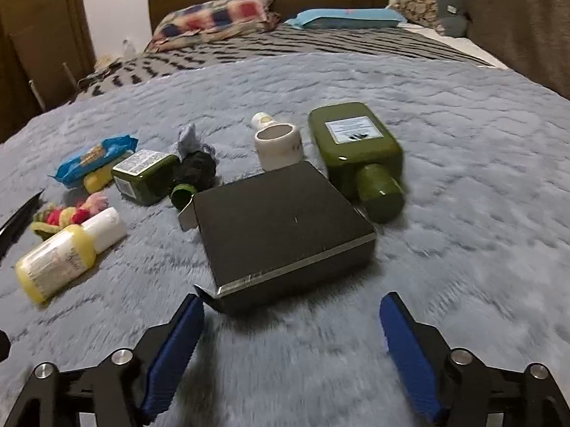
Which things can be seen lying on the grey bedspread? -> There is a black box, green bottles, a small white cup, a yellow and white bottle, a blue packet and some other small items.
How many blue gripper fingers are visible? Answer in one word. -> Two
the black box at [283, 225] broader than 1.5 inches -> yes
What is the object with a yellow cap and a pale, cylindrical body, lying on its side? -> a bottle
